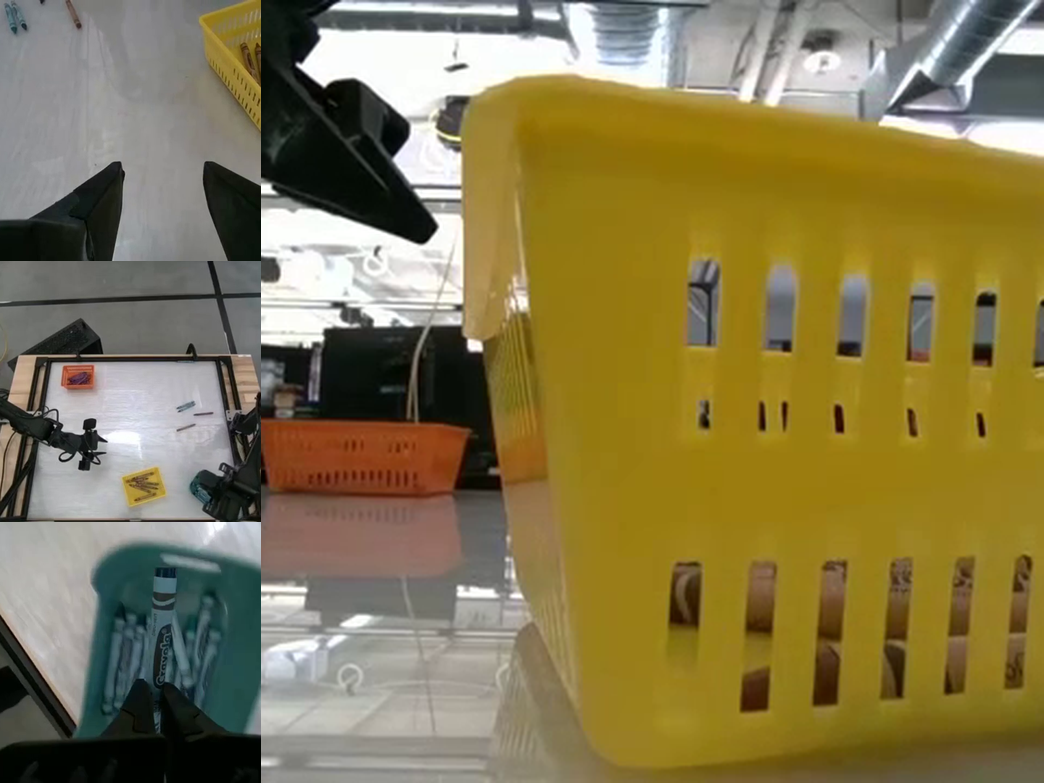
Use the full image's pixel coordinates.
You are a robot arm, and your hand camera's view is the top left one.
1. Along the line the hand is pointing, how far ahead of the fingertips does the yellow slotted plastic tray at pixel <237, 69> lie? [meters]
The yellow slotted plastic tray at pixel <237, 69>: 0.138 m.
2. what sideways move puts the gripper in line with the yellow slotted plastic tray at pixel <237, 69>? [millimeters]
Around 82 mm right.
